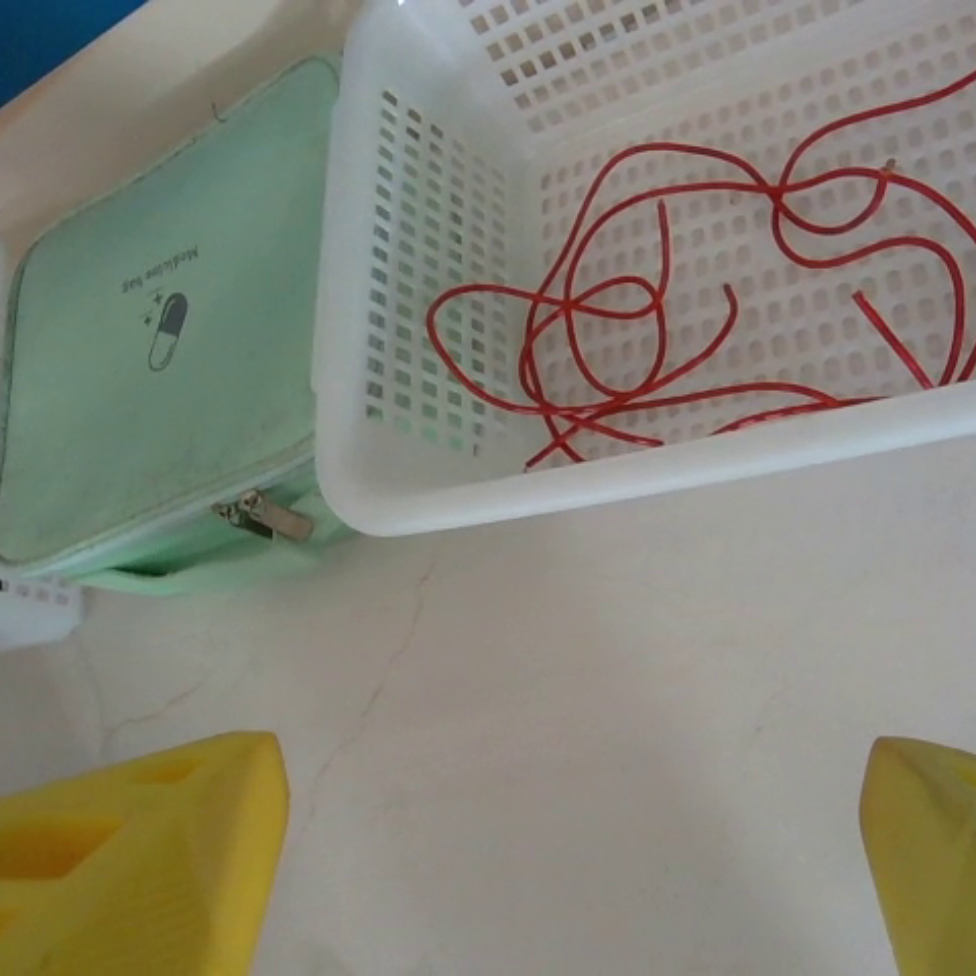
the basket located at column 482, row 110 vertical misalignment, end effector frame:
up by 6.2cm
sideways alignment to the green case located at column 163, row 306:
left by 20.4cm
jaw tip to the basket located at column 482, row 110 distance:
36.8cm
